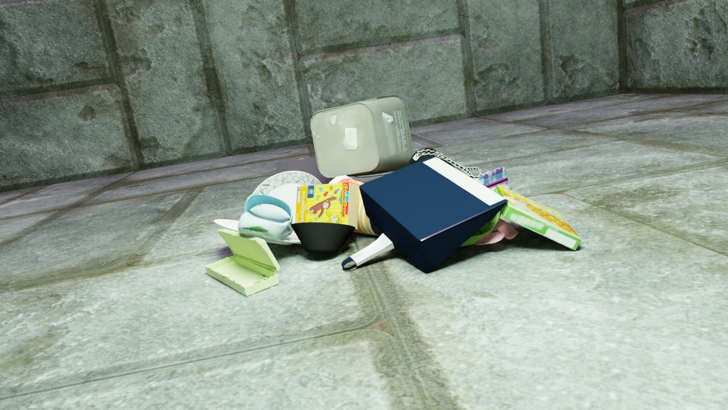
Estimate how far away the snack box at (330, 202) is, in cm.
106.4
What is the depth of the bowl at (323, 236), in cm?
99.8
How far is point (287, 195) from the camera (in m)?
1.23
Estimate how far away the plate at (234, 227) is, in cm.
108.3
